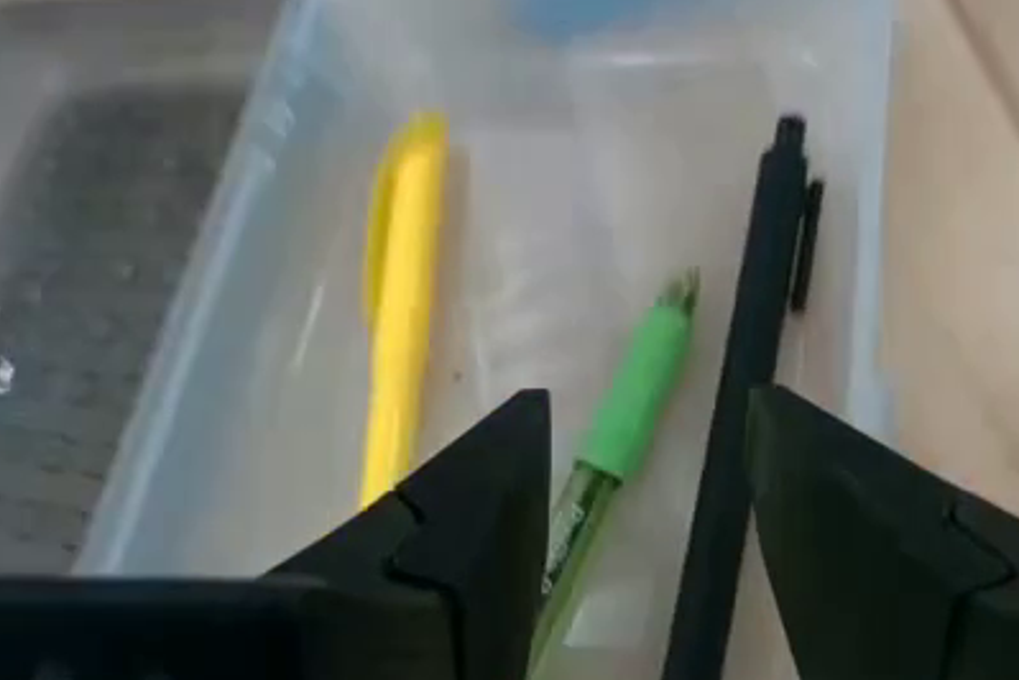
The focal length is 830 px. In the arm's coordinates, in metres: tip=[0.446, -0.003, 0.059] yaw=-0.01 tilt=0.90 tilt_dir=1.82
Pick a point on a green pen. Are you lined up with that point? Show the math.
Green pen: pixel (637, 397)
Spot straight below the gripper: (719, 512)
Offset right in the image ≈ -0.013 m
Offset up in the image ≈ 0.022 m
Image right, in the arm's axes = (cos(yaw), sin(yaw)) = (cos(-0.01), sin(-0.01)) = (1.000, -0.010)
Image up, in the arm's axes = (-sin(yaw), cos(yaw)) = (0.010, 1.000)
Move = offset right × image right + offset up × image up = -0.013 × (1.000, -0.010) + 0.022 × (0.010, 1.000) = (-0.013, 0.022) m
New position = tip + move = (0.446, -0.003) + (-0.013, 0.022) = (0.433, 0.019) m
Length of the move = √((-0.013)² + 0.022²) = 0.026 m
Lined up (within 0.02 m)? 0.026 ≥ 0.02, so no
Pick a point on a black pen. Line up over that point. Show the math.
Black pen: pixel (752, 364)
Spot straight below the gripper: (719, 512)
Offset right in the image ≈ 0.009 m
Offset up in the image ≈ 0.027 m
Image right, in the arm's axes = (cos(yaw), sin(yaw)) = (cos(-0.01), sin(-0.01)) = (1.000, -0.010)
Image up, in the arm's axes = (-sin(yaw), cos(yaw)) = (0.010, 1.000)
Move = offset right × image right + offset up × image up = 0.009 × (1.000, -0.010) + 0.027 × (0.010, 1.000) = (0.009, 0.027) m
New position = tip + move = (0.446, -0.003) + (0.009, 0.027) = (0.455, 0.024) m
Length of the move = √(0.009² + 0.027²) = 0.028 m
Lined up before moving (within 0.02 m)? 0.028 ≥ 0.02, so no
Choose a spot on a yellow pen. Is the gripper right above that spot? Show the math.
Yellow pen: pixel (407, 302)
Spot straight below the gripper: (719, 512)
Offset right in the image ≈ -0.062 m
Offset up in the image ≈ 0.047 m
Image right, in the arm's axes = (cos(yaw), sin(yaw)) = (cos(-0.01), sin(-0.01)) = (1.000, -0.010)
Image up, in the arm's axes = (-sin(yaw), cos(yaw)) = (0.010, 1.000)
Move = offset right × image right + offset up × image up = -0.062 × (1.000, -0.010) + 0.047 × (0.010, 1.000) = (-0.062, 0.048) m
New position = tip + move = (0.446, -0.003) + (-0.062, 0.048) = (0.384, 0.045) m
Length of the move = √((-0.062)² + 0.048²) = 0.078 m
Lined up (within 0.02 m)? 0.078 ≥ 0.02, so no
